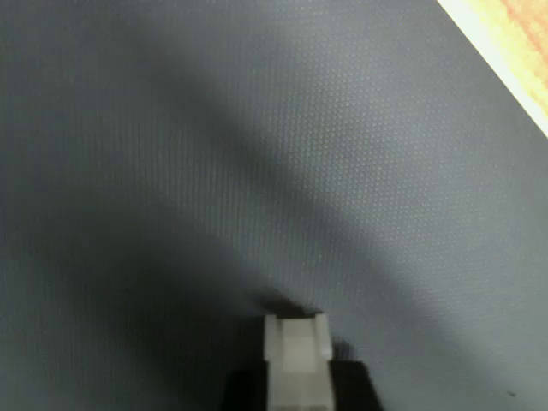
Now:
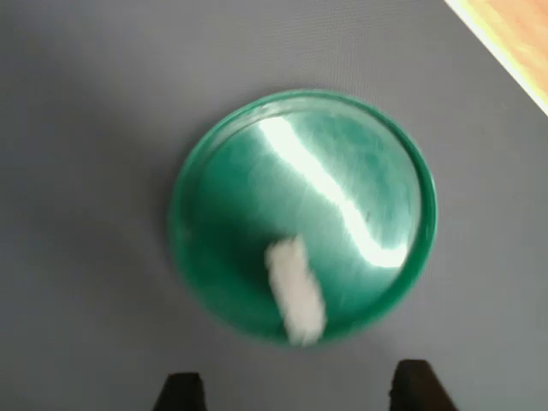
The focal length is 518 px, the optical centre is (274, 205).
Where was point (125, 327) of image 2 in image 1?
out of view
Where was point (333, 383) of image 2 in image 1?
out of view
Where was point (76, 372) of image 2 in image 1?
out of view
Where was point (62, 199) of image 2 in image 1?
out of view
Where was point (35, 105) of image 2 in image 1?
out of view
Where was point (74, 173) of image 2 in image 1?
out of view
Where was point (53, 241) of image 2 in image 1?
out of view
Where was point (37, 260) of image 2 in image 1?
out of view
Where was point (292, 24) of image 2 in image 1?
out of view
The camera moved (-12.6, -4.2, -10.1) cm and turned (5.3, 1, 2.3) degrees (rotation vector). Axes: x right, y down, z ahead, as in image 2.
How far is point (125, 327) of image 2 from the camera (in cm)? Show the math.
Same point in image 1: out of view, so can't triangulate
Estimated depth: about 19.4 cm
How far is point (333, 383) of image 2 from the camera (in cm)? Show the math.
Same point in image 1: out of view, so can't triangulate
Estimated depth: about 20.5 cm
